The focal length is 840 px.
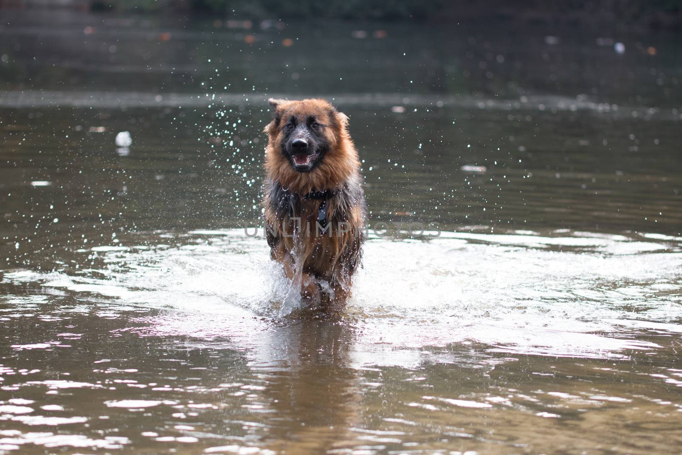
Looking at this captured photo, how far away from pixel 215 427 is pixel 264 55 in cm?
2385

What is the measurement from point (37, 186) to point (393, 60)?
58.3 ft

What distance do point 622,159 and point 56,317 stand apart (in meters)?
9.36

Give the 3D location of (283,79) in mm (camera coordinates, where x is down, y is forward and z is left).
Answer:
(-3795, 21406, 1467)

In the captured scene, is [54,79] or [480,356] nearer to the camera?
[480,356]

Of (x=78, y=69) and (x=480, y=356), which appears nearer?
(x=480, y=356)

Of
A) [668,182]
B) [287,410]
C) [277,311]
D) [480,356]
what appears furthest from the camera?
[668,182]

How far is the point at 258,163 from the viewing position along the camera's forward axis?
12469 millimetres

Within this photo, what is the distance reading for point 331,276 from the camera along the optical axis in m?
6.82

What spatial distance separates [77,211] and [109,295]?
2.99m

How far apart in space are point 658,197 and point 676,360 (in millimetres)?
5367

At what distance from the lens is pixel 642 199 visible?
10.3m

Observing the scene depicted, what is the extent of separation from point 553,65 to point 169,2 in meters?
32.1

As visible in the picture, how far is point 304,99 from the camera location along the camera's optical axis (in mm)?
6762

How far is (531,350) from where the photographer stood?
567 centimetres

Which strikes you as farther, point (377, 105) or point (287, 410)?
point (377, 105)

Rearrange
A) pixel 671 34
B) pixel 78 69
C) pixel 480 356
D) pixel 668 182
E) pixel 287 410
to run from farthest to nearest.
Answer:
1. pixel 671 34
2. pixel 78 69
3. pixel 668 182
4. pixel 480 356
5. pixel 287 410

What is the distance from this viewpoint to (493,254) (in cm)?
827

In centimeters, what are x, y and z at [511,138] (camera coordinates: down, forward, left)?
(-153, 1440, -293)

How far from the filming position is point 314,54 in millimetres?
27594

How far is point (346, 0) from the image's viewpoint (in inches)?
1769

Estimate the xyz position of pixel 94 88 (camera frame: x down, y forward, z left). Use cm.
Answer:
(-319, 1912, 564)

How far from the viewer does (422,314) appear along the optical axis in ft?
21.5
